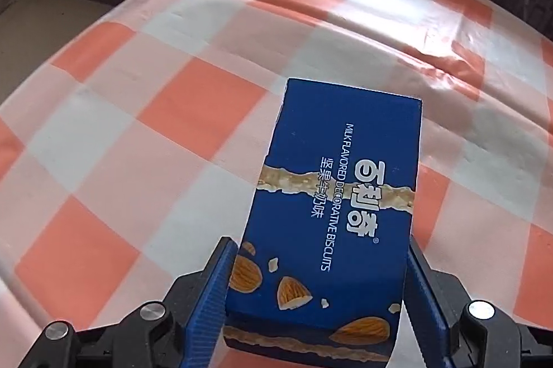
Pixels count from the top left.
The blue biscuit box is how far from the camera? [millimetres] Answer: Somewhere near 108 mm.
Grasp planning: width of the blue biscuit box? [millimetres] Answer: Looks like 52 mm.
The orange-and-white checked tablecloth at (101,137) is how far from the camera? [millimetres] Answer: It's roughly 166 mm from the lens.
